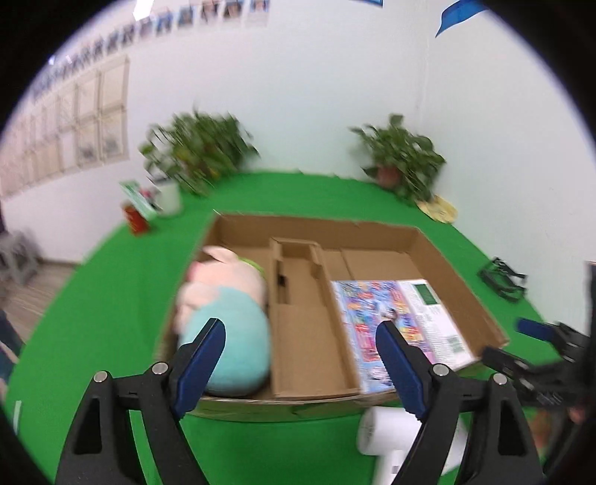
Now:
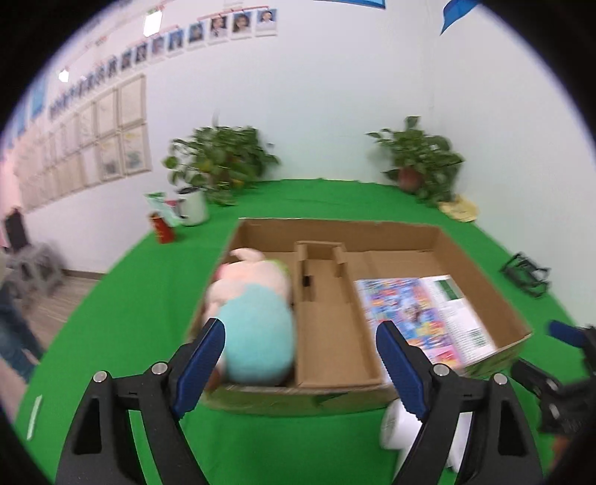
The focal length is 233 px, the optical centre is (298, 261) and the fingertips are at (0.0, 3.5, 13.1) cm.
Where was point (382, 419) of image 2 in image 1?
[359, 426]
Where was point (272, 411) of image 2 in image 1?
[249, 418]
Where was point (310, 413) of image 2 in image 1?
[288, 420]
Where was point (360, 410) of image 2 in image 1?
[337, 416]
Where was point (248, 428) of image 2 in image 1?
[226, 433]
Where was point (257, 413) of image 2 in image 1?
[234, 419]
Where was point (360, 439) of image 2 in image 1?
[338, 444]
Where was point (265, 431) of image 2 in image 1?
[244, 436]
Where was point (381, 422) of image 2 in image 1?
[358, 429]
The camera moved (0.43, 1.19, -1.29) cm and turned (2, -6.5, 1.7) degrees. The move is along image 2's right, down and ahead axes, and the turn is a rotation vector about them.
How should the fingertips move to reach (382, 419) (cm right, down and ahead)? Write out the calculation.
In image 1: (359, 426)
Lens distortion: significant, but it mostly cancels in the depth
Without the rotation = (359, 426) rotated by (-2, 6.5, -1.7) degrees = (396, 443)
Disparity in y = 443 - 419 = 24 px
Pixels from centre = 443 - 261 = 182 px
Depth = (focal length × move down - pixels from centre × move ahead) / disparity = (233 × 1.19 - 182 × (-1.29)) / 24 = (277.27 - (-234.78)) / 24 = 512.05 / 24 = 21.3 cm
Right of the camera ≈ 9.7 cm
Down from the camera ≈ 18.4 cm
Offset = (right, down, depth) - fingertips = (9.7, 18.4, 21.3) - (0.0, 3.5, 13.1) = (9.7, 14.9, 8.2) cm
Would closing now pinch that exact spot? no
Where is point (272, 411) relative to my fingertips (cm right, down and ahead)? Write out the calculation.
In image 1: (249, 418)
Lens distortion: too large to triangulate
Depth ≈ 21.9 cm
Right of the camera ≈ -3.0 cm
Down from the camera ≈ 16.6 cm
Offset = (right, down, depth) - fingertips = (-3.0, 16.6, 21.9) - (0.0, 3.5, 13.1) = (-3.0, 13.1, 8.8) cm
Would closing now pinch that exact spot? no
